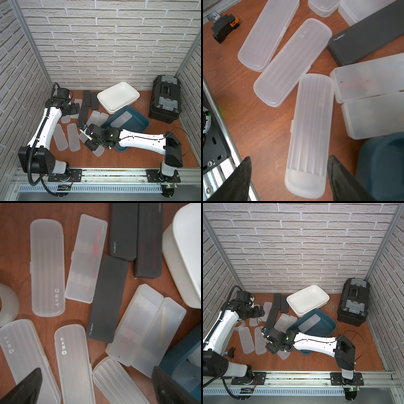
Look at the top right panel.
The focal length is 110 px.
What's the depth of the ribbed frosted case at (311, 122) in this frame (cm)? Digits only.
Answer:
23.7
Which way to the ribbed frosted case at (311, 122) from the tool tip, left or right?
Answer:
right
